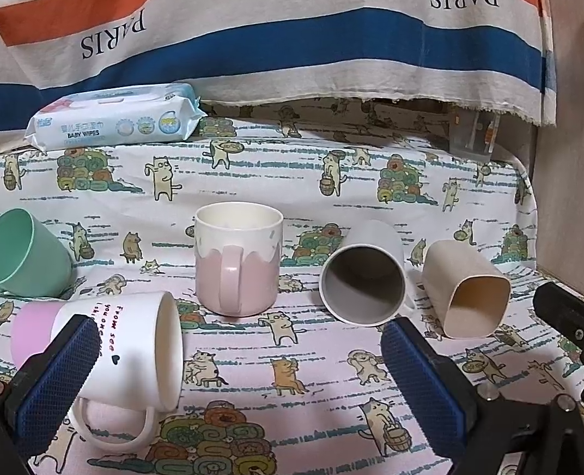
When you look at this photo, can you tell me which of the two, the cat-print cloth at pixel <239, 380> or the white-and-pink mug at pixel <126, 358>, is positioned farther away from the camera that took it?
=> I'd go with the cat-print cloth.
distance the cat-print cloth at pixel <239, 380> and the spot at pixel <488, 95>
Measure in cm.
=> Around 44.7 centimeters.
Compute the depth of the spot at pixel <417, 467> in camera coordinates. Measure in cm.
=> Estimated at 16.3 centimeters.
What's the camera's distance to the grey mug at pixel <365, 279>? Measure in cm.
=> Approximately 38.4 centimeters.
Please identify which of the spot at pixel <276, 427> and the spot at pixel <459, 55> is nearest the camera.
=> The spot at pixel <276, 427> sits closer.
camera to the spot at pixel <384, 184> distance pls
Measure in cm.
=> Estimated at 42.0 centimeters.
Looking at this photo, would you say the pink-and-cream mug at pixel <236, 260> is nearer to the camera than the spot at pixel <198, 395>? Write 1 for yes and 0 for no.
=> 0
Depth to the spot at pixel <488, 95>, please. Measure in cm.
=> Estimated at 36.9 centimeters.
